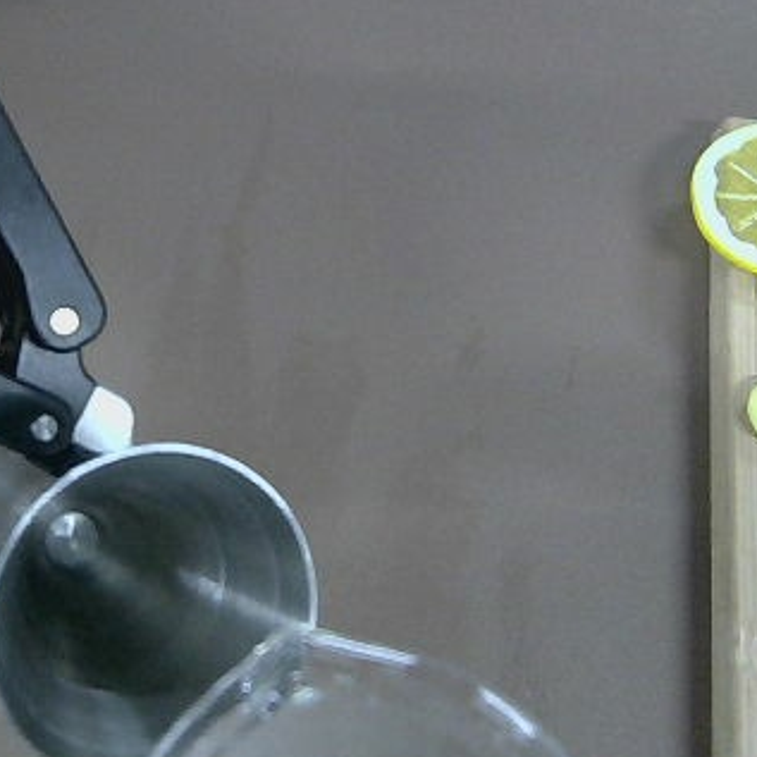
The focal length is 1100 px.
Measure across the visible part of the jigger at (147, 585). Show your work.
Real size ~ 4.5 cm
Opposite edges: (6, 708), (266, 483)
Apparent size = sqrt((266 - 6)**2 + (708 - 483)**2) = 344 px
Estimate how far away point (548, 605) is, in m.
0.361
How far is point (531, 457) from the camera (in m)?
0.377
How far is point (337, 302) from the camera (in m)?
0.397
